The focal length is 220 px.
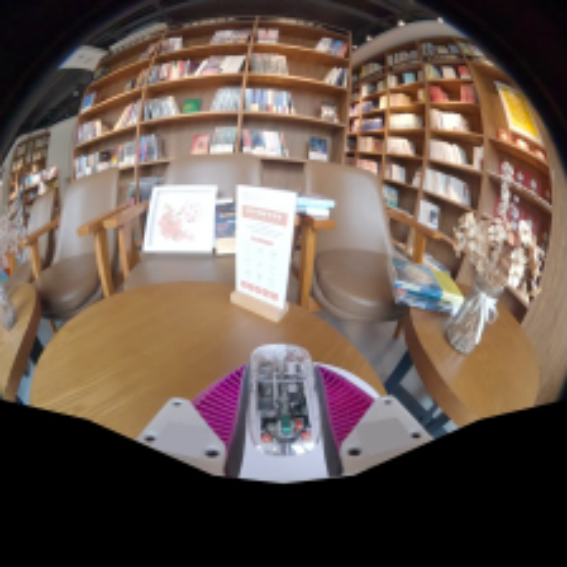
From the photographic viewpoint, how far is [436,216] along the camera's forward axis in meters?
1.884

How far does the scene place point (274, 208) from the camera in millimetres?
312

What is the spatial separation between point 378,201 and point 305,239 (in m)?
0.615

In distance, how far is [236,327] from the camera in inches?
14.34

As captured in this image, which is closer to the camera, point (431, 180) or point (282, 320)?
point (282, 320)

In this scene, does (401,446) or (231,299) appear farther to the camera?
(231,299)

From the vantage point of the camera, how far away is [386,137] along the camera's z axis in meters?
2.262

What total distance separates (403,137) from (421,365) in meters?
3.003

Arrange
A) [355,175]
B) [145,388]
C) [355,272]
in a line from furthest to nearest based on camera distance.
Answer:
[355,175] → [355,272] → [145,388]

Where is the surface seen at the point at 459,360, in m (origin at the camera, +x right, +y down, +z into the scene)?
(0.352, 0.156, 0.313)

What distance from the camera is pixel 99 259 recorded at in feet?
1.975

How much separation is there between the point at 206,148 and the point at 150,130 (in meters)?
0.616

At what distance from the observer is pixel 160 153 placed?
1458mm

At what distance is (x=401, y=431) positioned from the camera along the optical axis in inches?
2.60

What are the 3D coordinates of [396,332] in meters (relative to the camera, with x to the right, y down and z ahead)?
(0.672, 0.300, 1.182)

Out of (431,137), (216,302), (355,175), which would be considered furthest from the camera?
(431,137)

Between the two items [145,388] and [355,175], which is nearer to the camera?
[145,388]

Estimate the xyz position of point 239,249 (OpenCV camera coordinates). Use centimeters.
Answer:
(-7.8, -5.8, 38.0)

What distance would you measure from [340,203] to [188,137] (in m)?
1.564

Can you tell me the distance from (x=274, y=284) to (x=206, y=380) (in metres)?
0.191

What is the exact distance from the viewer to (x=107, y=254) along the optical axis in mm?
641

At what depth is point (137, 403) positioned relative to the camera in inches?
8.12

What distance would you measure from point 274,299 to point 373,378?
8.38 inches
